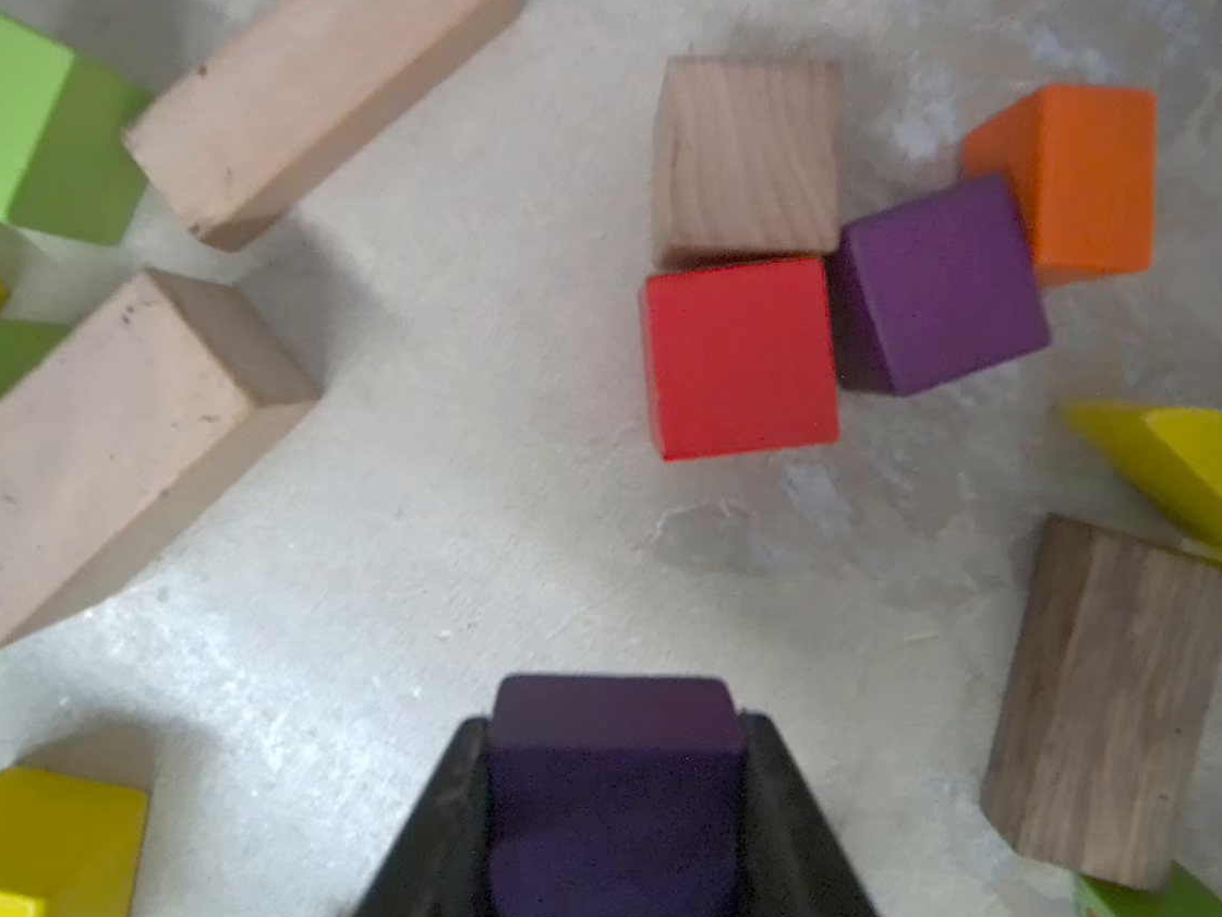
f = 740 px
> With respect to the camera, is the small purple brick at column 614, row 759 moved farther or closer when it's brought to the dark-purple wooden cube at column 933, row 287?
farther
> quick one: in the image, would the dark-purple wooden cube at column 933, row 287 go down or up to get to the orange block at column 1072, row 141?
up
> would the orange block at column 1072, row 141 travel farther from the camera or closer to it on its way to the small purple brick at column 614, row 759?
closer
